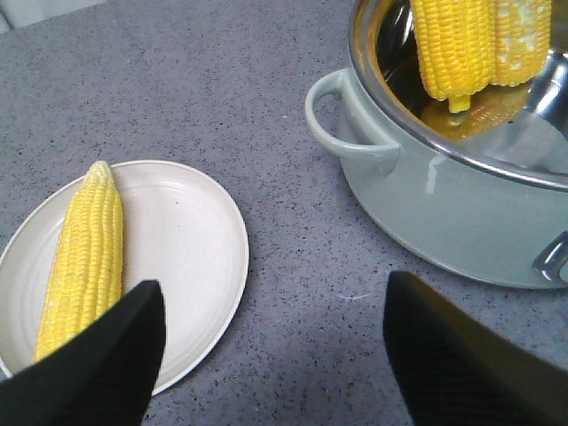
You're trying to reach the white plate at (186, 241). Move left or right?
(a) right (b) left
(b) left

Tell me how far the end effector's fingertips are from the pot at (472, 197).
(a) 31.1 centimeters (b) 7.9 centimeters (c) 15.7 centimeters
(c) 15.7 centimeters

how much to nudge the hand left or right for the corn at (85, 280)
(a) right by 12.6 centimeters (b) left by 12.6 centimeters
(b) left by 12.6 centimeters

Along the approach direction, how far is the corn at (85, 280) past the fingertips?
(a) 29.3 centimeters (b) 9.1 centimeters (c) 16.3 centimeters
(c) 16.3 centimeters

